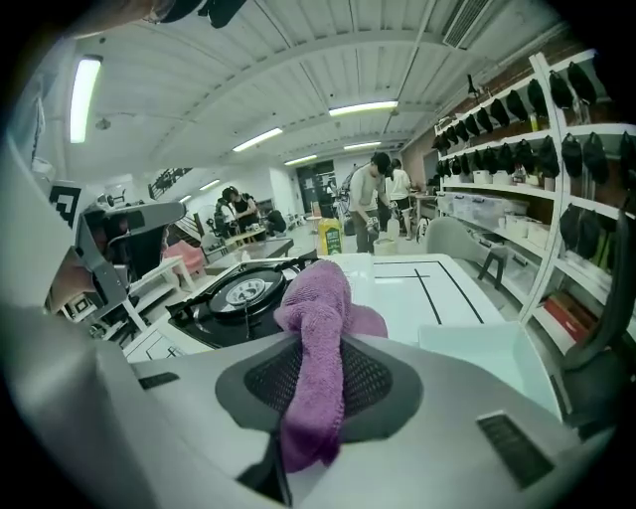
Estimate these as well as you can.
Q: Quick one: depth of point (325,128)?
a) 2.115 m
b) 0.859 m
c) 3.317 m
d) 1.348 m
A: c)
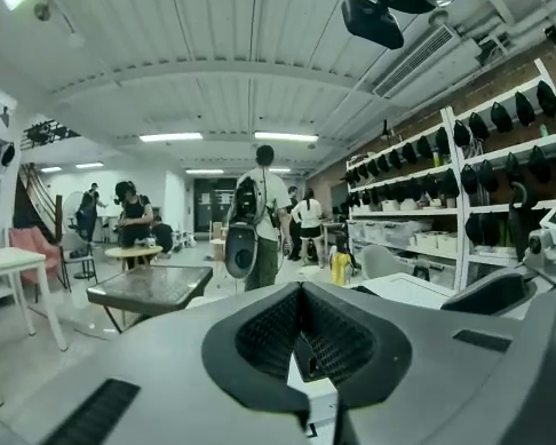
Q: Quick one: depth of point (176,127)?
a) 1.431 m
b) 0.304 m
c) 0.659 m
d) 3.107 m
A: d)
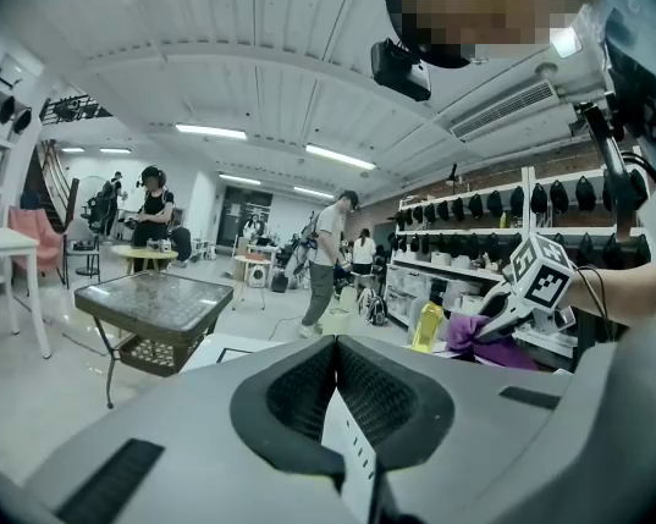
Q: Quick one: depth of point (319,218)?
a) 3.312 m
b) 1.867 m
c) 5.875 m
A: b)
